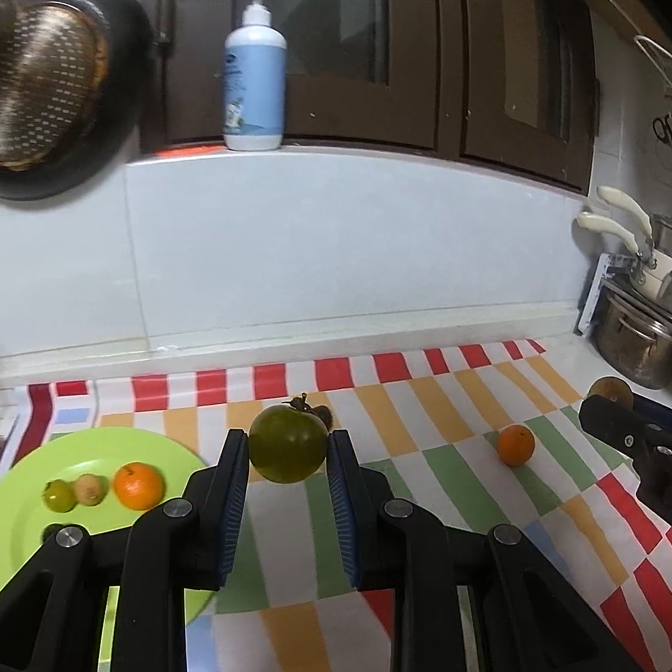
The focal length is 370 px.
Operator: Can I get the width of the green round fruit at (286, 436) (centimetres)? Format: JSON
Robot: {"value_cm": 2.8}
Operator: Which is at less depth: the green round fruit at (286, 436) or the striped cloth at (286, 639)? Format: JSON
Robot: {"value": "green round fruit"}
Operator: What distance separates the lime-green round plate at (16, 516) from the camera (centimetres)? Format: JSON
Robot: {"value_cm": 22.4}
